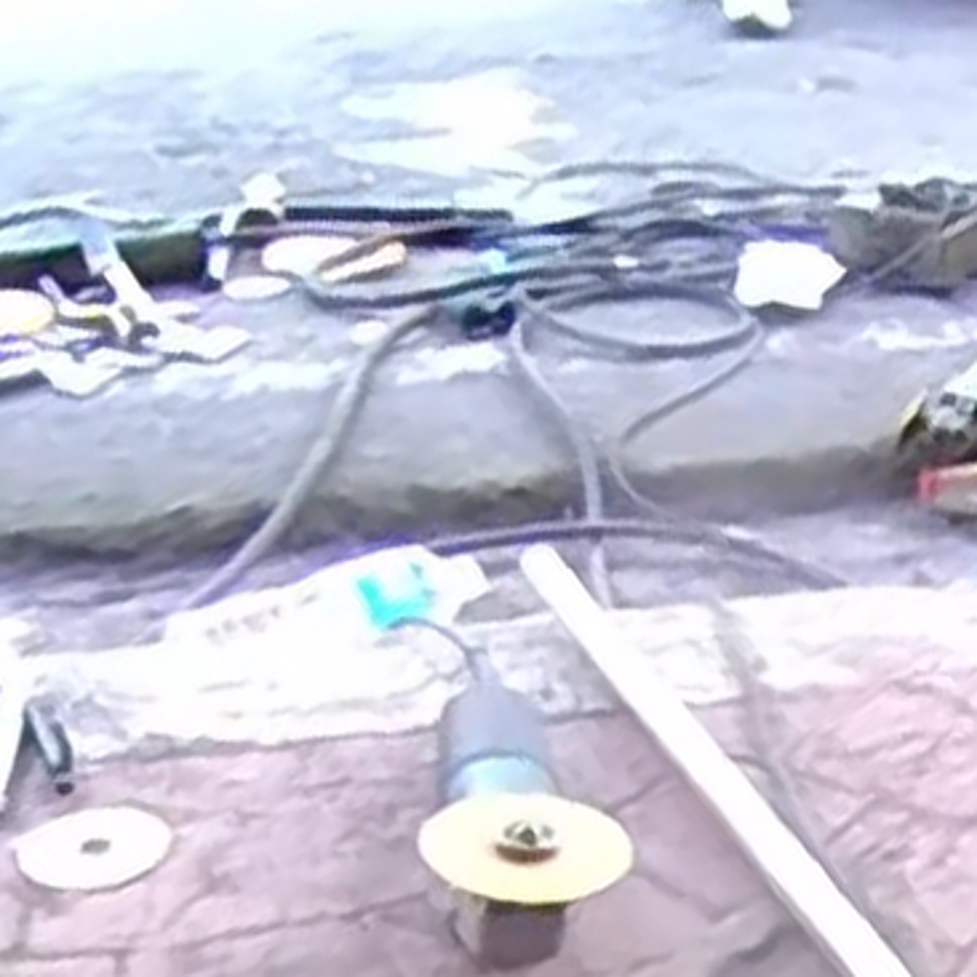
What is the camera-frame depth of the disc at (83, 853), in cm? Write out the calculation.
Edge pixels: (15, 864), (173, 835)
Physical span parallel to the image plane: about 8.6 cm
Span in pixels = sqrt((173 - 15)^2 + (864 - 835)^2) = 161 px
Focal length: about 2030 px
Distance from the camera = focal length * physical span / span in pixels = 2030 * 8.6 / 161 = 108.4 cm
